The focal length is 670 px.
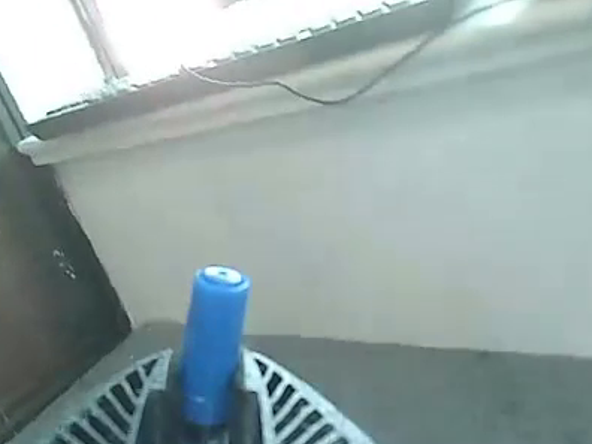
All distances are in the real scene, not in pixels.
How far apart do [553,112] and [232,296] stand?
0.389 metres

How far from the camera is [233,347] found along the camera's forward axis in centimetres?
12.5

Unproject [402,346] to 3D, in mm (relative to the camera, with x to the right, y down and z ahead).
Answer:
(98, 115, 629)

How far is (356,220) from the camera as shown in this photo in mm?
584

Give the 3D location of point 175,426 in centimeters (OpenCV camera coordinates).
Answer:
(-2.2, 3.8, 12.2)

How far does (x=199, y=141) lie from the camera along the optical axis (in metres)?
0.624

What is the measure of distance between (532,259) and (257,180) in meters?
0.241

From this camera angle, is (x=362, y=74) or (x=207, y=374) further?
(x=362, y=74)

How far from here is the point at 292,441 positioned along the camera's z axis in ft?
0.338

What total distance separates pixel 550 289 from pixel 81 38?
0.604 metres

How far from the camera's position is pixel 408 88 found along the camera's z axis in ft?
1.623

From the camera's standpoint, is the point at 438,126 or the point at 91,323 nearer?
the point at 438,126

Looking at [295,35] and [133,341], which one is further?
[133,341]

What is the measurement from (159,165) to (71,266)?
0.716 ft

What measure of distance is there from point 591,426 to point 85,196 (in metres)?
0.549

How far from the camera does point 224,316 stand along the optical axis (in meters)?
0.122

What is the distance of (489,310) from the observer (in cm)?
56.5

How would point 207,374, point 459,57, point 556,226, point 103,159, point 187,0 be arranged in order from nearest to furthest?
point 207,374, point 459,57, point 556,226, point 103,159, point 187,0

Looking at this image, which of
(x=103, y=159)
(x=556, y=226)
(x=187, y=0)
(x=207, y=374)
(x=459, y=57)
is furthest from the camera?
(x=187, y=0)

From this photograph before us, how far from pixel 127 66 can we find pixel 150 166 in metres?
0.241

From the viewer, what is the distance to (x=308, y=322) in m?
0.684

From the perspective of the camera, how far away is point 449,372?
57.4cm

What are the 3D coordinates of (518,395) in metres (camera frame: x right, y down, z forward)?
(0.169, 0.133, 0.527)
